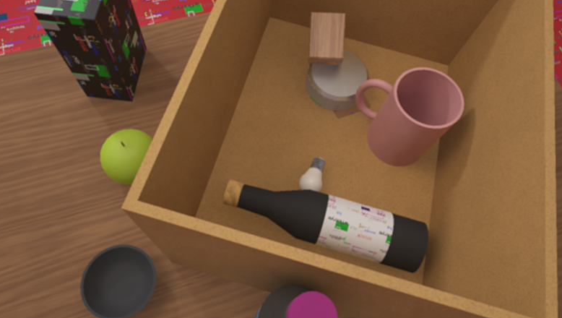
The front-to-back separation from the bottle located at (337,224) back to the point at (276,160) is 88 mm.
The z-distance from the camera to the mug located at (420,102) is 538 mm.
The distance from the block located at (326,38) to the bottle located at (337,224) is 245 mm.
Measured from the camera, the closer of the point at (242,119) and the bowl located at (118,282) is the bowl located at (118,282).
Between the point at (340,204) and the point at (443,22), the more distant from the lens is the point at (443,22).
The distance between the camera and the block located at (326,38) comes out to 536 mm.
